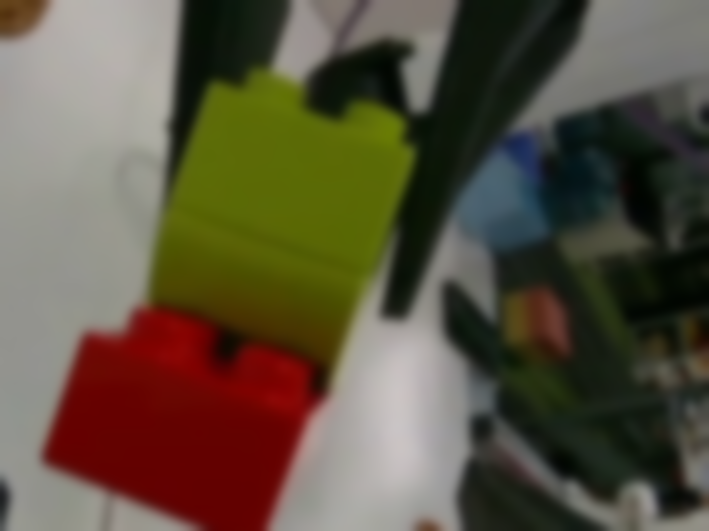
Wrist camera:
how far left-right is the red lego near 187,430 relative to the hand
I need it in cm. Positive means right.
-0.3

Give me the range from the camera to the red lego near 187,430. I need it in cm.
10.5

